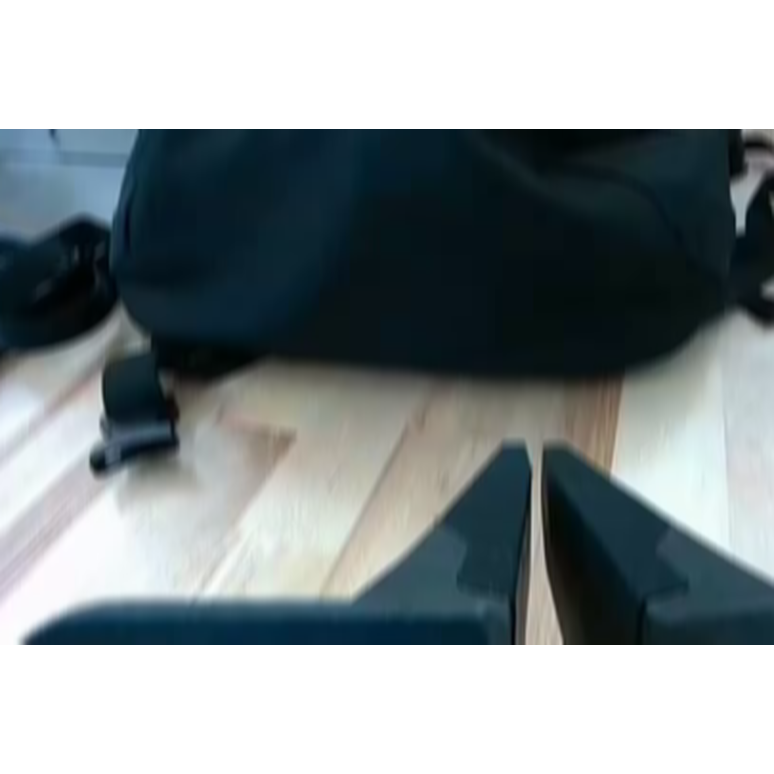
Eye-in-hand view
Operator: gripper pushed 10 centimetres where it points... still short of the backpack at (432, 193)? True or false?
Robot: true
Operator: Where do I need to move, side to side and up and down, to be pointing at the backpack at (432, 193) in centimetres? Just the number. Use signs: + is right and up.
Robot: (-2.9, +3.2)
